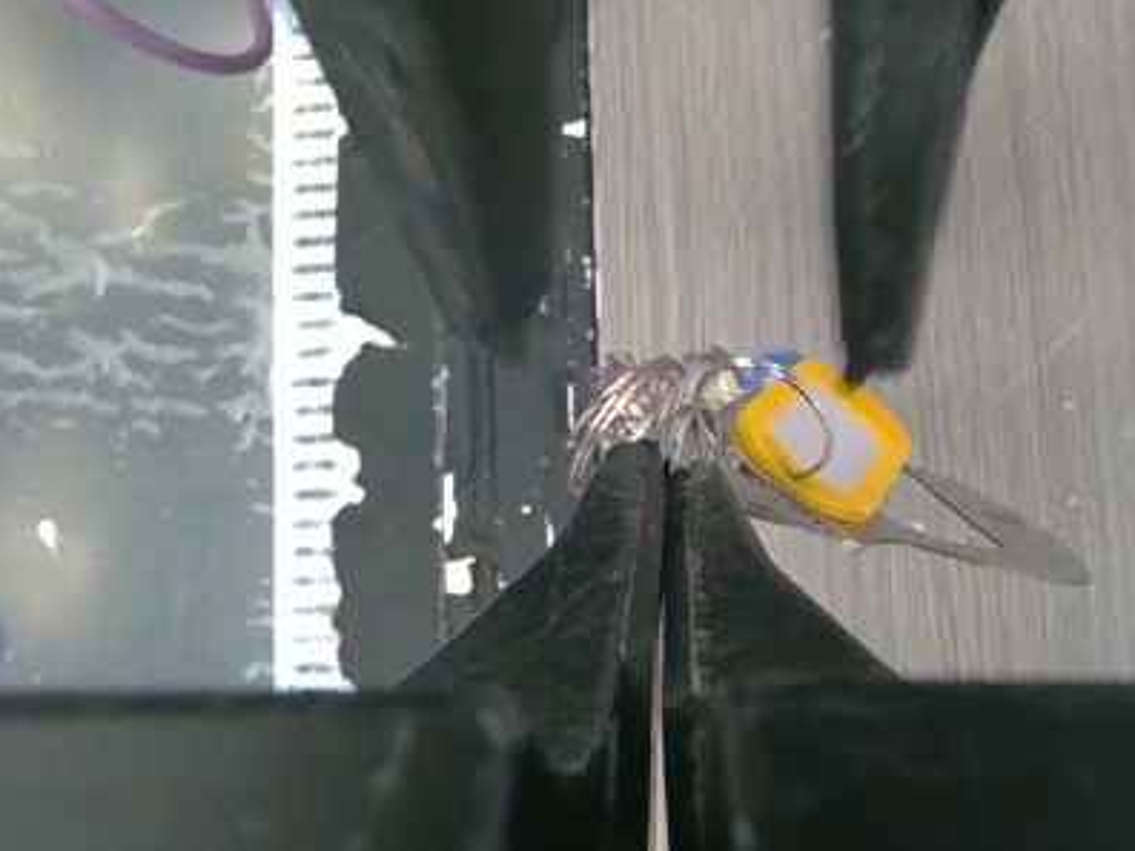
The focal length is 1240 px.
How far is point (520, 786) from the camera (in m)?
0.043
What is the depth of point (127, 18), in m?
0.509
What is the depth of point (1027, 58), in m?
0.471
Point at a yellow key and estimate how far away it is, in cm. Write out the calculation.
Pixel: (783, 439)
Opposite edges: (759, 396), (892, 485)
Apparent size = sqrt((892 - 759)^2 + (485 - 396)^2) = 160 px
Physical size ≈ 2.1 cm
Depth = focal length * physical size / apparent size = 1240 * 2.1 / 160 = 16.3 cm
